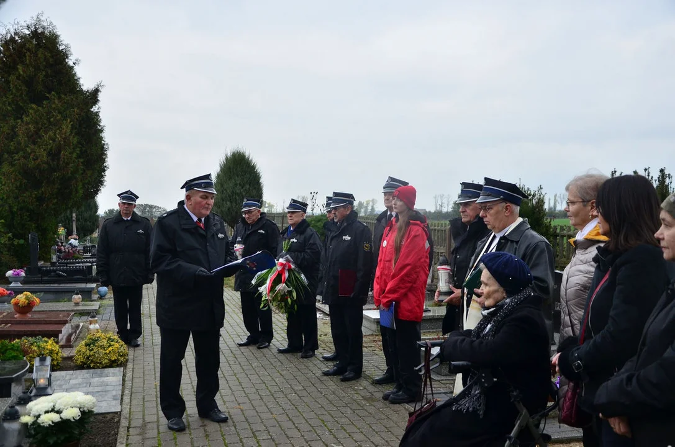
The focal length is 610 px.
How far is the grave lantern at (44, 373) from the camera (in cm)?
589.8
